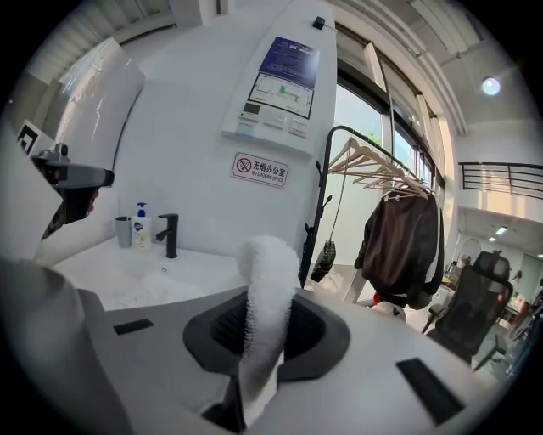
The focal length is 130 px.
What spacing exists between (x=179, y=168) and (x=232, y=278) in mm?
523

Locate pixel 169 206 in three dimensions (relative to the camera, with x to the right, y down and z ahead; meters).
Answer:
(-0.472, -0.068, 0.491)

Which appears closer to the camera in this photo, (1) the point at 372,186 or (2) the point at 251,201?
(2) the point at 251,201

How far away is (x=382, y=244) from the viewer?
762 millimetres

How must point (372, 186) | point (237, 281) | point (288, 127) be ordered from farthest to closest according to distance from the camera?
point (372, 186) > point (288, 127) > point (237, 281)

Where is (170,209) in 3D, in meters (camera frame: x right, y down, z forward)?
(-0.468, -0.053, 0.494)

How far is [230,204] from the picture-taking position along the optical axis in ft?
1.804

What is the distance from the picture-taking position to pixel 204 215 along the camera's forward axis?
533 millimetres

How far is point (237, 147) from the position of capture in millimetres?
517

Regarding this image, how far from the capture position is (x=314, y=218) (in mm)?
585

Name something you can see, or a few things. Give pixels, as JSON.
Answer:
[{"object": "fluffy towel", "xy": [266, 289]}]

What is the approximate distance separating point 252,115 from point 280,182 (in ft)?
1.068

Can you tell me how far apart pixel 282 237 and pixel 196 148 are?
0.579m

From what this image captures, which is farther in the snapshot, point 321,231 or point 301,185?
point 321,231

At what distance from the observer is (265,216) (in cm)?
58.6

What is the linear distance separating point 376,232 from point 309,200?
2.332ft

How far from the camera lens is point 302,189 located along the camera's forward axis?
0.590 m

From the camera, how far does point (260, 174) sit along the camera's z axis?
556 mm
